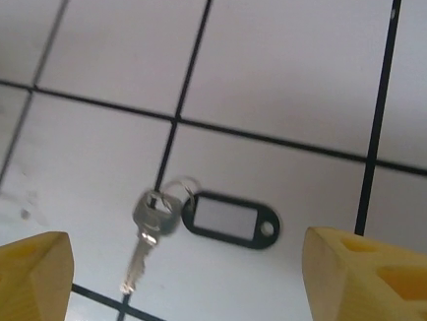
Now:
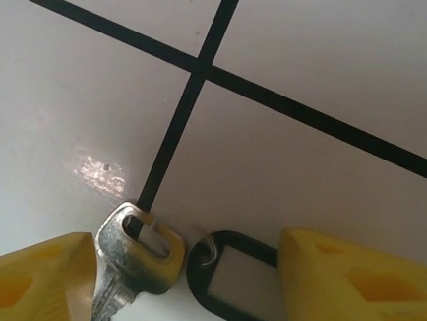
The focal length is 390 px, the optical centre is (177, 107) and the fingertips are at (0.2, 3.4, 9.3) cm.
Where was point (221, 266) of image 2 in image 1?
[199, 208]
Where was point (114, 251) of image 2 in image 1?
[142, 219]
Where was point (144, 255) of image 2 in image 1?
[159, 216]
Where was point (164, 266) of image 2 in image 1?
[171, 219]
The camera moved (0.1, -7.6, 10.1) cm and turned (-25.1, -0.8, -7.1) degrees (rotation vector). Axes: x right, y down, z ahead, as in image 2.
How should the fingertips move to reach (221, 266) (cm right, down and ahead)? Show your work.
In image 1: (199, 208)
Lens distortion: small
Without the rotation = (199, 208) rotated by (25.1, 0.8, 7.1) degrees = (202, 37)
Parallax in y = 37 - 266 = -229 px
Pixels from centre = 37 - 107 = -70 px
Depth = (focal length * move down - pixels from centre * move ahead) / parallax = (390 * (-7.6) - (-70) * 10.1) / (-229) = (-2964 - (-707)) / (-229) = -2257 / (-229) = 9.9 cm
Right of the camera = (x - centre x) * depth / focal length = (221 - 177) * 9.9 / 390 = 1.1 cm
Down from the camera = (y - centre y) * depth / focal length = (266 - 107) * 9.9 / 390 = 4.0 cm
Offset = (right, down, depth) - fingertips = (1.1, 4.0, 9.9) - (0.2, 3.4, 9.3) = (0.9, 0.6, 0.6) cm
Between the fingers? yes
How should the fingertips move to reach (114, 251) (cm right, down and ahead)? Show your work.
In image 1: (142, 219)
Lens distortion: small
Without the rotation = (142, 219) rotated by (25.1, 0.8, 7.1) degrees = (146, 40)
Parallax in y = 40 - 251 = -211 px
Pixels from centre = 40 - 107 = -67 px
Depth = (focal length * move down - pixels from centre * move ahead) / parallax = (390 * (-7.6) - (-67) * 10.1) / (-211) = (-2964 - (-676.7)) / (-211) = -2287.3 / (-211) = 10.8 cm
Right of the camera = (x - centre x) * depth / focal length = (114 - 177) * 10.8 / 390 = -1.7 cm
Down from the camera = (y - centre y) * depth / focal length = (251 - 107) * 10.8 / 390 = 4.0 cm
Offset = (right, down, depth) - fingertips = (-1.7, 4.0, 10.8) - (0.2, 3.4, 9.3) = (-1.9, 0.6, 1.5) cm
Between the fingers? maybe
